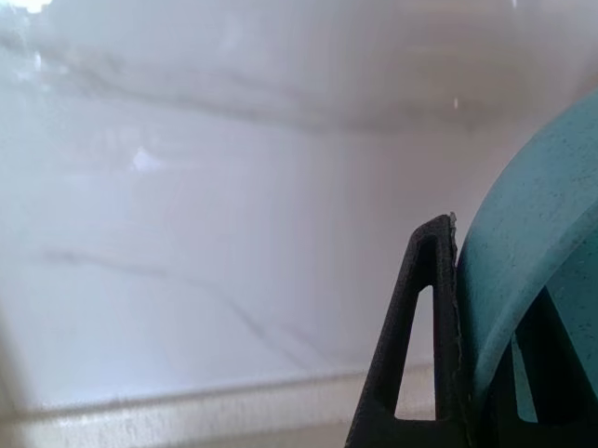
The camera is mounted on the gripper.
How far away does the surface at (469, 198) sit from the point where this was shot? 466 mm
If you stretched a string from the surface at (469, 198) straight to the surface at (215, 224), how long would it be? 195 mm
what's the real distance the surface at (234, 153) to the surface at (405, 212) 135 mm
